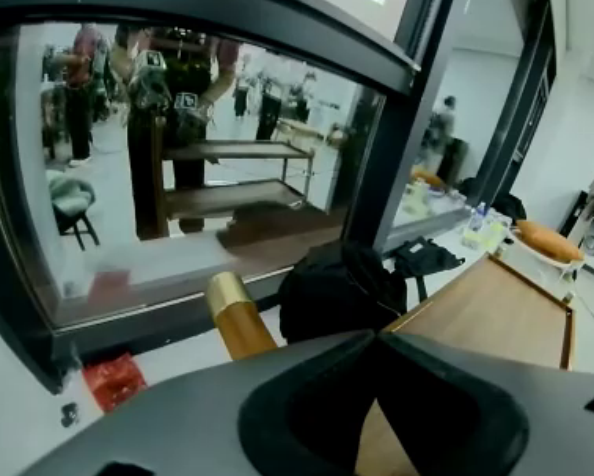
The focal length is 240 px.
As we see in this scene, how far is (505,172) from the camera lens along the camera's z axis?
146.8 cm

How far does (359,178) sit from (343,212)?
0.152 m

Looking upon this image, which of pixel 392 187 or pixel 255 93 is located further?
pixel 392 187

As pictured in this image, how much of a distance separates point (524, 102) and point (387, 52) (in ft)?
6.346

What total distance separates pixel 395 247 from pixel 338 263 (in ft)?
1.553

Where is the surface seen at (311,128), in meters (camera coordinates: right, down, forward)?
(0.028, -0.278, 0.570)

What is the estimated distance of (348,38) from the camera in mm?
367

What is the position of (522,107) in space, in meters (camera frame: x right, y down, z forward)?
(1.797, -1.103, 1.202)

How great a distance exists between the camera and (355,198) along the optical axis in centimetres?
76.3

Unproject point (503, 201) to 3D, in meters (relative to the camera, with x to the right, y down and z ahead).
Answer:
(1.954, -0.331, 1.691)

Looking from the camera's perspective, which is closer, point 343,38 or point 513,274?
point 343,38

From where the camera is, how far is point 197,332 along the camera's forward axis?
1.904 feet

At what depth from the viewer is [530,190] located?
6.266 ft

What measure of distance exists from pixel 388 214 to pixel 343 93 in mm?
385

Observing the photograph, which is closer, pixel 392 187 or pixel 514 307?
pixel 514 307

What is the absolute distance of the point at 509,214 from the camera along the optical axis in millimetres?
1628

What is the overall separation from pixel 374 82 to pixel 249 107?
0.296 metres

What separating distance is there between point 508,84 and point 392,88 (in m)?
1.791

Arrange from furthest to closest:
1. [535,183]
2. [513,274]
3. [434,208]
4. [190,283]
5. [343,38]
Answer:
[535,183] > [434,208] > [190,283] > [513,274] > [343,38]

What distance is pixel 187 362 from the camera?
1.727 feet

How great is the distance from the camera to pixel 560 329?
300 mm

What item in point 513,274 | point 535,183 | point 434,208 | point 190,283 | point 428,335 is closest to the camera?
point 428,335

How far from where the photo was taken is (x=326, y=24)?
0.334 metres
